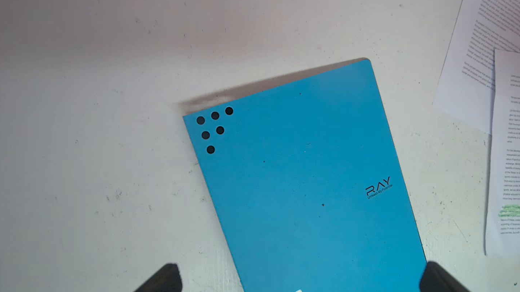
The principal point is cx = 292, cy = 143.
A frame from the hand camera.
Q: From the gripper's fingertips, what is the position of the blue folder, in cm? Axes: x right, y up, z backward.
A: (0.1, 4.2, -18.5)
